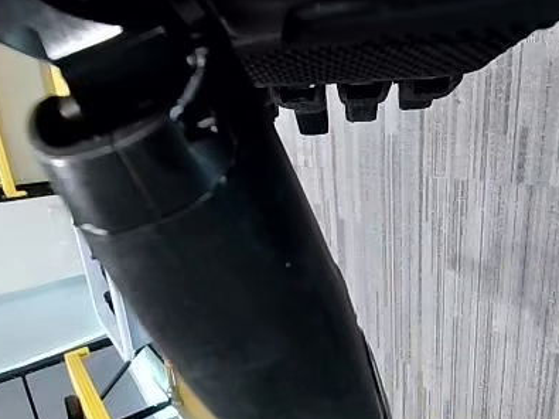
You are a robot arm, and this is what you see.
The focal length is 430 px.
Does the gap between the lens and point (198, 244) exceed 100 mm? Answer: no
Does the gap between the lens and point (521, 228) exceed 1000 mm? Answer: no
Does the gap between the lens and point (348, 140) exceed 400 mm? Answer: yes
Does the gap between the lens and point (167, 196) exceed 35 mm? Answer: yes
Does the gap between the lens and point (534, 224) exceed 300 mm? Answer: yes
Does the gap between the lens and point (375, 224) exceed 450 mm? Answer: yes
